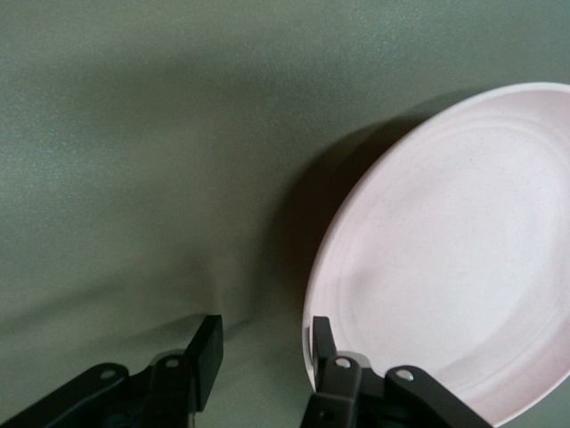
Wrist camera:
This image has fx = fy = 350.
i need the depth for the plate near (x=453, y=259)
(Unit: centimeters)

18.4 centimeters

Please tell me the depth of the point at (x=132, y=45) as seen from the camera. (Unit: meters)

0.123 meters

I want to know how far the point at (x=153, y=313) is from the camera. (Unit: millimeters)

148 millimeters

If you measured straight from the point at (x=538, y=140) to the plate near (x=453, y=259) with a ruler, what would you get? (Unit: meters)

0.074 meters

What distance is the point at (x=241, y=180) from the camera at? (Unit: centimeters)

14.7 centimeters

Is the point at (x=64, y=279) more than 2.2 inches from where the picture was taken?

yes

